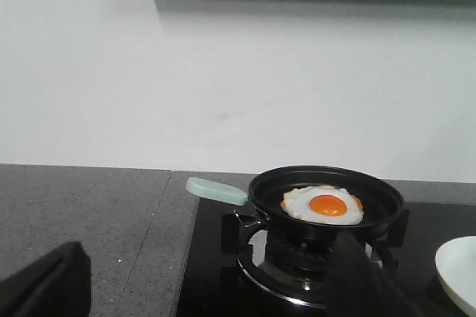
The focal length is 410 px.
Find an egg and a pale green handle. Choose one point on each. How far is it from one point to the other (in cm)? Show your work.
Egg: at (323, 204), depth ~ 45.8 cm
Pale green handle: at (206, 188), depth ~ 39.7 cm
Difference across the image ~ 13.0 cm
Depth difference = 45.8 - 39.7 = 6.1 cm
Total distance = sqrt(difference across the image**2 + depth difference**2) = sqrt(13.0**2 + 6.1**2) = 14.4 cm
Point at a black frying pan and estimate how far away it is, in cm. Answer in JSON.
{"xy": [382, 201], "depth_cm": 46.8}
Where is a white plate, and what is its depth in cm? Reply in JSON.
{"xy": [461, 258], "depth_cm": 48.1}
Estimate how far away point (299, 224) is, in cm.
39.6
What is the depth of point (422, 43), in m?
0.642
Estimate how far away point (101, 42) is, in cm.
65.6
